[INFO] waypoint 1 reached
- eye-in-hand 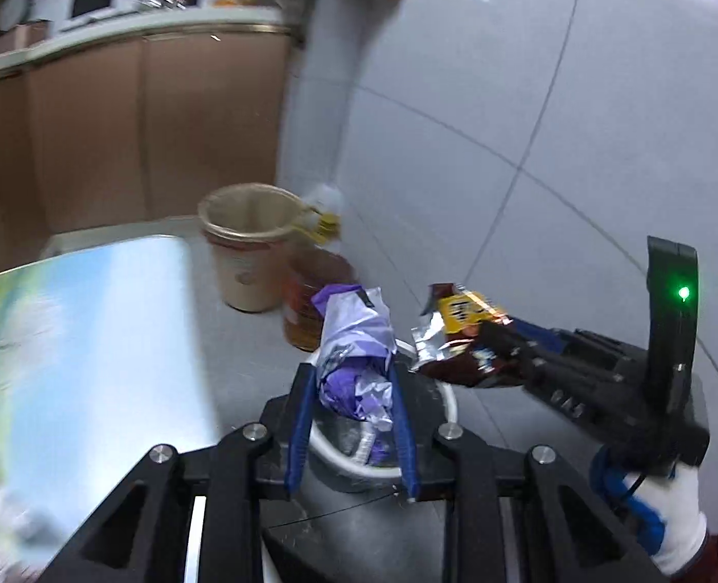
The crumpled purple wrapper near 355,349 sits 0.12m from the camera.
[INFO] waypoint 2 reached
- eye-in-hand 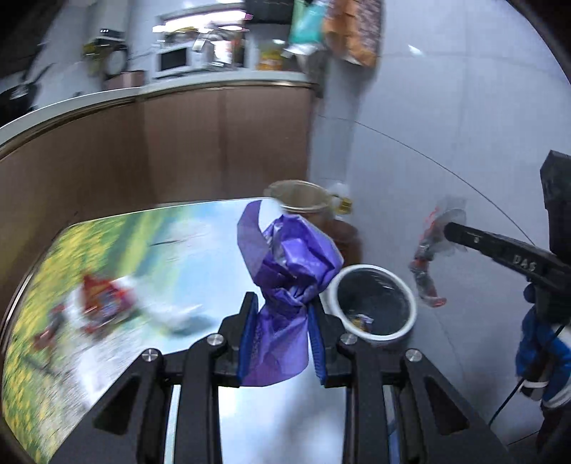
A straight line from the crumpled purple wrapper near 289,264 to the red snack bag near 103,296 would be 0.26m long.
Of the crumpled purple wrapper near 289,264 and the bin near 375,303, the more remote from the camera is the bin.
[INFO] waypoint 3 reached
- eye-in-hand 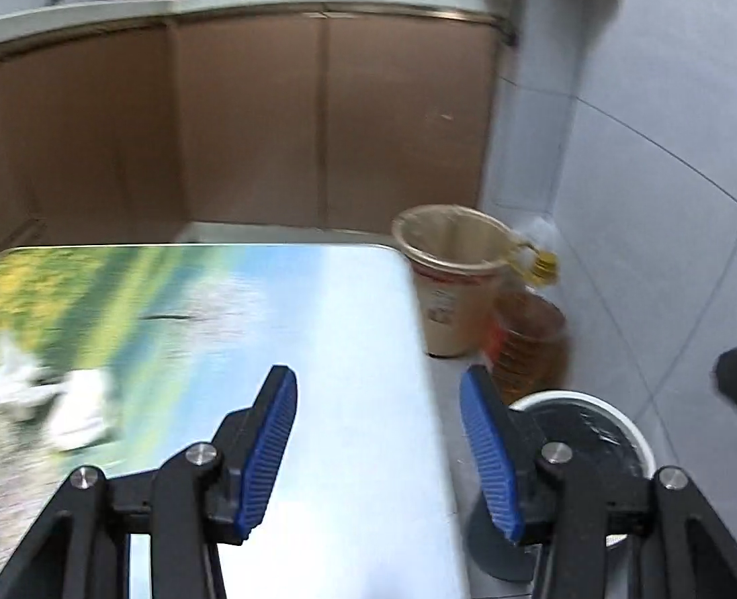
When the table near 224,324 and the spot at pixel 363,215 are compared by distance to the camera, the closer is the table near 224,324.
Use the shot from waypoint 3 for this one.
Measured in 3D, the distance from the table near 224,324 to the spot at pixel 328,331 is 0.09m.
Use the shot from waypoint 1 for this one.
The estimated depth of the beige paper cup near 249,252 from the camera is 0.68m.
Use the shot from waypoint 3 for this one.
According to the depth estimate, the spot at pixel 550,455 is 0.08m from the camera.
